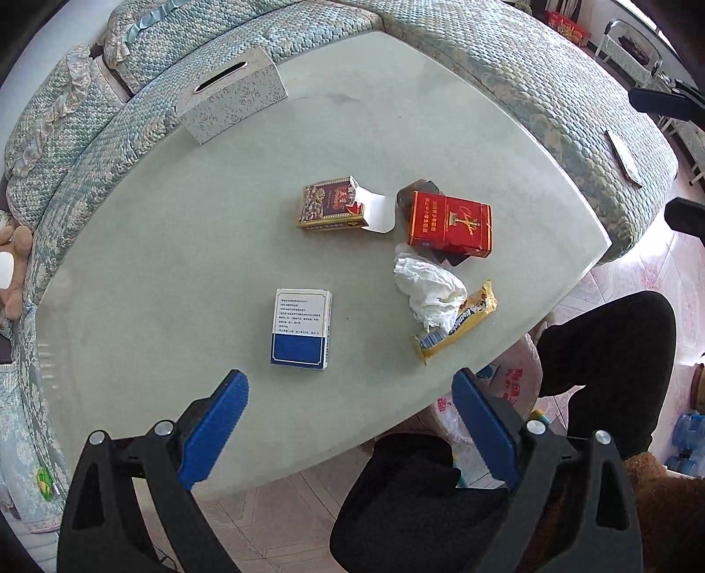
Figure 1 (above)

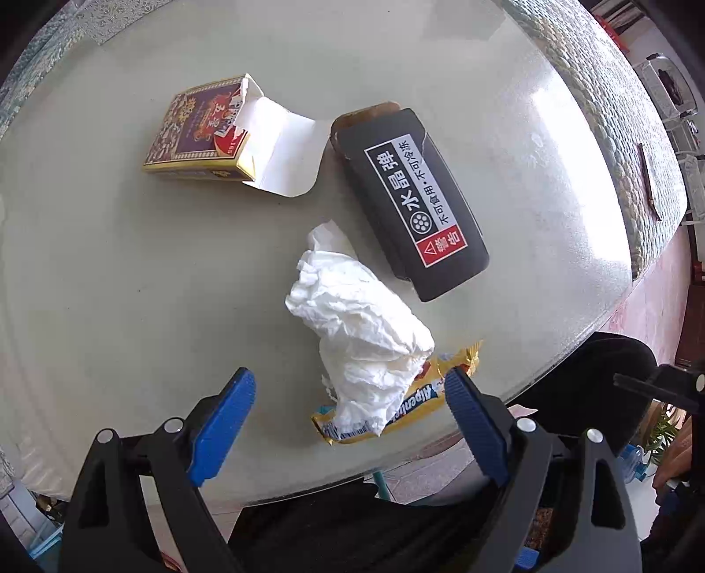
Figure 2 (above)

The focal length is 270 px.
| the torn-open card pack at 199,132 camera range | 10.5cm |
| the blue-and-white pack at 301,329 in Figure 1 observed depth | 28.5cm |
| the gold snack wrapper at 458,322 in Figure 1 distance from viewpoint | 25.9cm |
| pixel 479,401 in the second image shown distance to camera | 8.2cm |
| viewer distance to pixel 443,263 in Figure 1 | 29.9cm |
